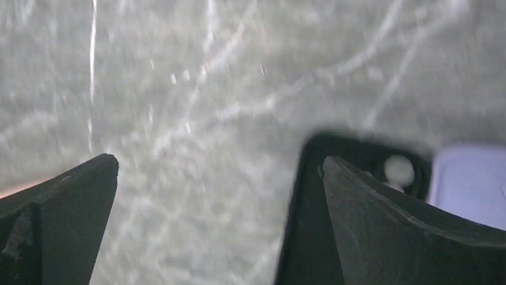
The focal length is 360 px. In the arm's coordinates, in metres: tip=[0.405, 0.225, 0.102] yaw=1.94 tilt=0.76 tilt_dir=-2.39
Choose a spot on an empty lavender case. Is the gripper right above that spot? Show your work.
Empty lavender case: at (504, 186)
Where the gripper would land: (270, 124)
Offset right in the picture: about 0.133 m
Offset up in the picture: about -0.027 m
Picture right, in the arm's axes = (cos(yaw), sin(yaw)) = (cos(1.94), sin(1.94)) = (-0.361, 0.933)
Picture up, in the arm's axes = (-sin(yaw), cos(yaw)) = (-0.933, -0.361)
Move = offset right * picture right + offset up * picture up = 0.133 * (-0.361, 0.933) + (-0.027) * (-0.933, -0.361) = (-0.023, 0.134) m
New position = tip + move = (0.405, 0.225) + (-0.023, 0.134) = (0.382, 0.359) m
Distance to move = sqrt((-0.023)^2 + 0.134^2) = 0.136 m
Lined up (within 0.02 m)? 0.136 >= 0.02, so no
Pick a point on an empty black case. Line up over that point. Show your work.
Empty black case: at (361, 157)
Where the gripper would land: (270, 124)
Offset right in the picture: about 0.057 m
Offset up in the picture: about -0.017 m
Picture right, in the arm's axes = (cos(yaw), sin(yaw)) = (cos(1.94), sin(1.94)) = (-0.361, 0.933)
Picture up, in the arm's axes = (-sin(yaw), cos(yaw)) = (-0.933, -0.361)
Move = offset right * picture right + offset up * picture up = 0.057 * (-0.361, 0.933) + (-0.017) * (-0.933, -0.361) = (-0.005, 0.059) m
New position = tip + move = (0.405, 0.225) + (-0.005, 0.059) = (0.400, 0.284) m
Distance to move = sqrt((-0.005)^2 + 0.059^2) = 0.059 m
Lined up already (within 0.02 m)? 0.059 >= 0.02, so no
